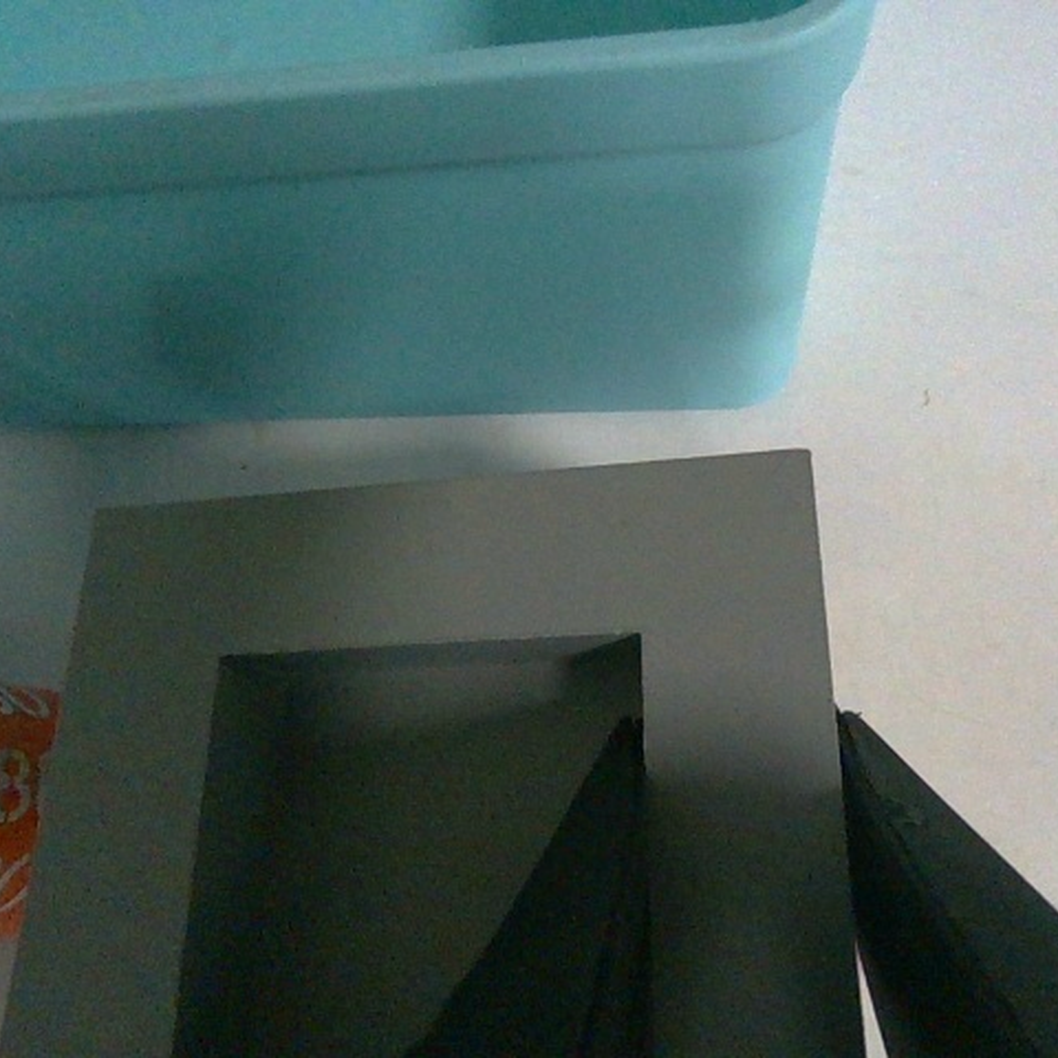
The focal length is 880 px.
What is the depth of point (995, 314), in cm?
18.7
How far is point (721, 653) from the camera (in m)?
0.091
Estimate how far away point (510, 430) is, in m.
0.196
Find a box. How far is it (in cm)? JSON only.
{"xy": [400, 666], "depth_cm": 10.8}
